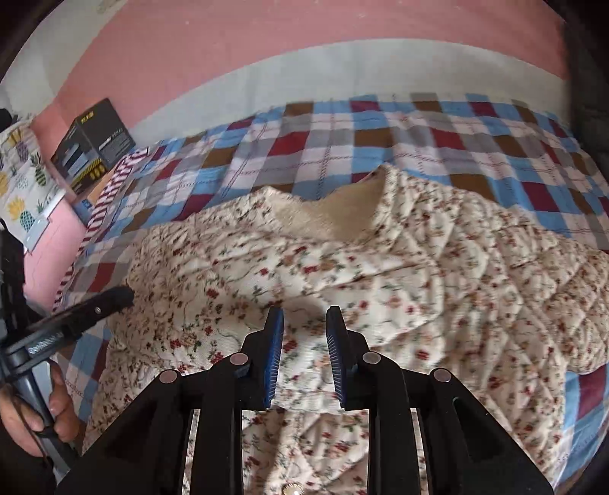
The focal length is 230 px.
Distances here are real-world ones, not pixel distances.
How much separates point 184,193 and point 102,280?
0.243m

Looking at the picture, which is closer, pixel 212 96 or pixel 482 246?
pixel 482 246

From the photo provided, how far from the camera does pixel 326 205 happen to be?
27.5 cm

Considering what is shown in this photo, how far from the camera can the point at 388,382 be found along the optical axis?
62 mm

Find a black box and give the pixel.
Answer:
(91, 145)

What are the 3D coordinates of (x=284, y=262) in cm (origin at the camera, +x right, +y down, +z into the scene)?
(-1.2, 0.5, 15.8)

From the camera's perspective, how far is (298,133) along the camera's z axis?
0.420m

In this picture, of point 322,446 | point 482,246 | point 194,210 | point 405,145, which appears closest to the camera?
point 322,446

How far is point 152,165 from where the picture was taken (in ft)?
1.780

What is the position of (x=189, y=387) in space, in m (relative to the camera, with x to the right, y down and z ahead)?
(-0.040, 0.046, 0.066)

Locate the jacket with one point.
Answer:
(438, 274)

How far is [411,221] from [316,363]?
0.157 metres

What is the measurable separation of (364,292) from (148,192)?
553 mm

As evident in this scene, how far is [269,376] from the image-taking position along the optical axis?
0.073 m

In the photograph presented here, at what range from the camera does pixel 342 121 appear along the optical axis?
42.4cm

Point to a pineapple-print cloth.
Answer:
[23,179]

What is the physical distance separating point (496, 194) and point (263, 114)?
1.781ft

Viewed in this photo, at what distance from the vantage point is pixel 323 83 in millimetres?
470

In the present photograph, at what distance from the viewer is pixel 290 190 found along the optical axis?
339 mm

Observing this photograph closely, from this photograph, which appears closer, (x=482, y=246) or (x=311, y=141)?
(x=482, y=246)
